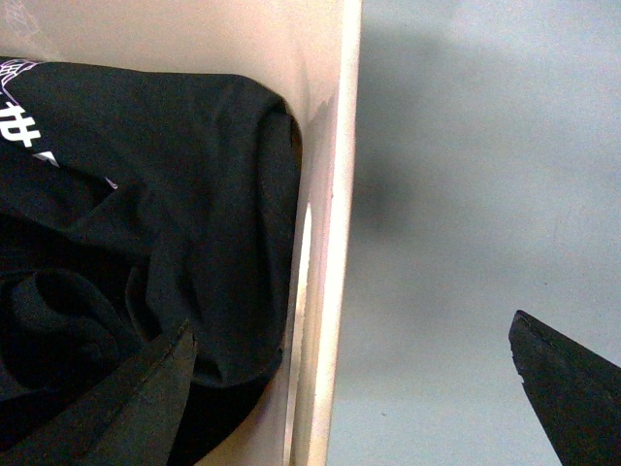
What's the z-distance of point [6, 180] from the camera?
23.6 cm

What distance separates point [169, 261] from the camera?
22.0 cm

Compute the depth of point [570, 200] in camera coordinates.
30.6 cm

Report the depth value at point [586, 237].
30.8 cm

Tell me how far it is between point [185, 133] and point [138, 318].
11.2 cm

